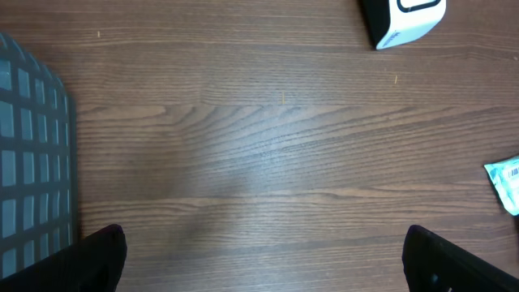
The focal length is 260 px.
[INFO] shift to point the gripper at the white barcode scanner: Right 18.6 centimeters / up 7.1 centimeters
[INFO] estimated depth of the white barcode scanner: 34.7 centimeters
